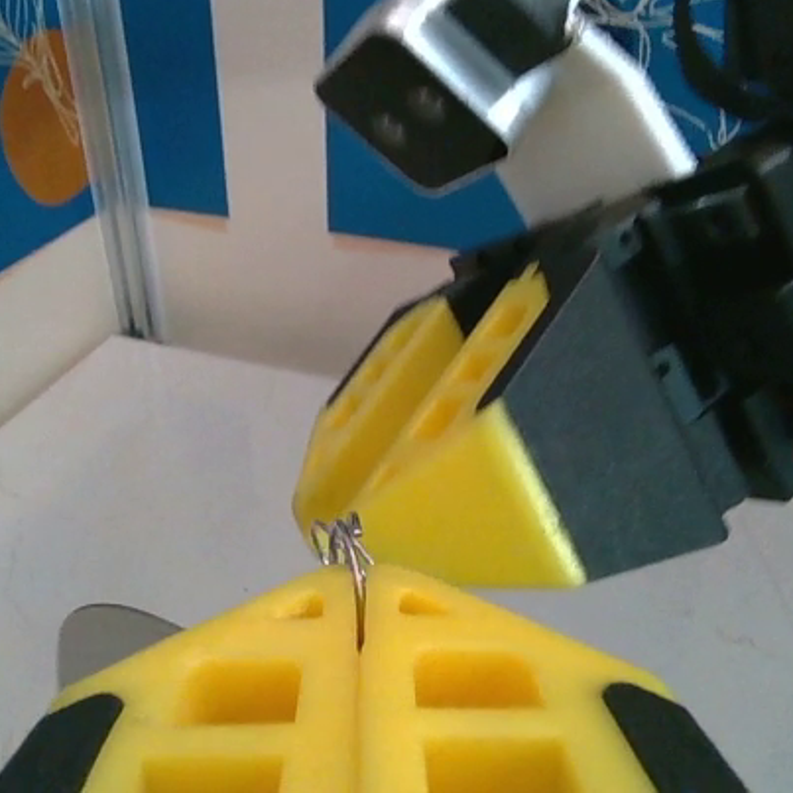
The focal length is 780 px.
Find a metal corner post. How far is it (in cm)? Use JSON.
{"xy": [99, 44], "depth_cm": 74.3}
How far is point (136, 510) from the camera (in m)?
0.616
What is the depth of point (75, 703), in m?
0.063
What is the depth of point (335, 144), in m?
0.726
